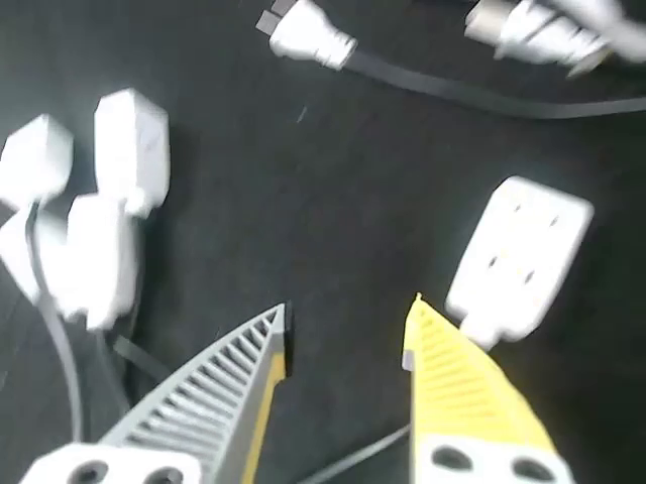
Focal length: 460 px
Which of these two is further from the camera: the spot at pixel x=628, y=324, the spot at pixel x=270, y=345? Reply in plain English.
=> That would be the spot at pixel x=628, y=324.
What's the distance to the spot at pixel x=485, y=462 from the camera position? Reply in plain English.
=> I'd say 7.1 cm.
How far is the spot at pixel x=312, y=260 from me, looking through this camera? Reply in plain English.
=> Roughly 19.7 cm.
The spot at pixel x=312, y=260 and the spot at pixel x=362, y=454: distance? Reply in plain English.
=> roughly 7.7 cm
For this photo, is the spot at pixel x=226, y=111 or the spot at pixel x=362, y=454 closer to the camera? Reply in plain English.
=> Pretty sure it's the spot at pixel x=362, y=454.
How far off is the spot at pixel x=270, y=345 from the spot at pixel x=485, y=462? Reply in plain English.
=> Somewhere around 5.3 cm.
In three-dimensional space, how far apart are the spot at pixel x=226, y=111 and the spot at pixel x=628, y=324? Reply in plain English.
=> Estimated: 19.5 cm.
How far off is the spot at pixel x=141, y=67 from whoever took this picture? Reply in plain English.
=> Around 26.5 cm.
